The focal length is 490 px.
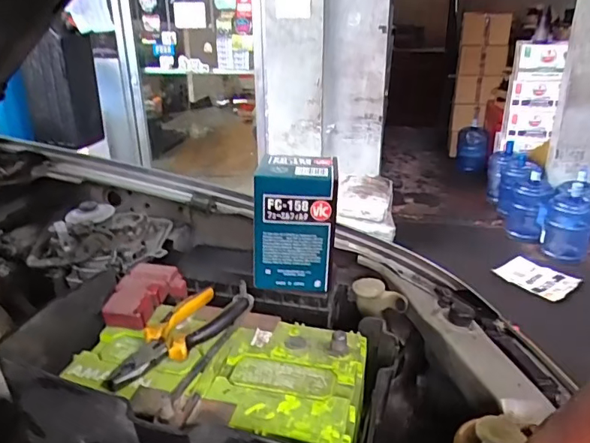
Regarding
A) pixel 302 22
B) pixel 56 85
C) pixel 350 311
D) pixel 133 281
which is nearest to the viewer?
pixel 133 281

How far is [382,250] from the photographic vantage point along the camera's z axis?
0.720 meters

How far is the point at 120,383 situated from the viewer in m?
0.463

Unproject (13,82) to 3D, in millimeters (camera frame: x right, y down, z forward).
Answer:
(-912, -449, 1585)

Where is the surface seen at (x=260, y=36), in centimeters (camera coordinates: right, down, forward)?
(-19.2, -104.1, 275.0)

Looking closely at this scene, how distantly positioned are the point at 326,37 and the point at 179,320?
2516mm

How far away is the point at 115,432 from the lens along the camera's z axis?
1.433ft

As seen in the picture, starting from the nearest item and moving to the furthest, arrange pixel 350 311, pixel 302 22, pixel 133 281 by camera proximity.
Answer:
pixel 133 281 → pixel 350 311 → pixel 302 22

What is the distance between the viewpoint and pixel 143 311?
546 mm

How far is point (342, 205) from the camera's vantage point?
9.429 feet

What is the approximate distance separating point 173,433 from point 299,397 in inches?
4.94

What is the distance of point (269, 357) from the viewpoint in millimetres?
514

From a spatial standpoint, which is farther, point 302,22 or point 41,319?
point 302,22

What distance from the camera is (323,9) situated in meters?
2.707

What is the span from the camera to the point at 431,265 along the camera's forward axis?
2.323 ft

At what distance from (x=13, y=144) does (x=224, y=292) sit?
0.445m

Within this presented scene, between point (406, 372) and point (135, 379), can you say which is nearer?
point (135, 379)

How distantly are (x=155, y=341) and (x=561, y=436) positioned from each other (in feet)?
1.223

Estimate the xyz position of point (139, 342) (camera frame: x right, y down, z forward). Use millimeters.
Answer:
(-169, 131, 532)

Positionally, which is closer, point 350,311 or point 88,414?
point 88,414

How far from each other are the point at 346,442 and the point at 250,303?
0.210 meters

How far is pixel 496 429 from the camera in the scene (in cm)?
44.0

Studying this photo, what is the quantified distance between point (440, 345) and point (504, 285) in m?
2.288
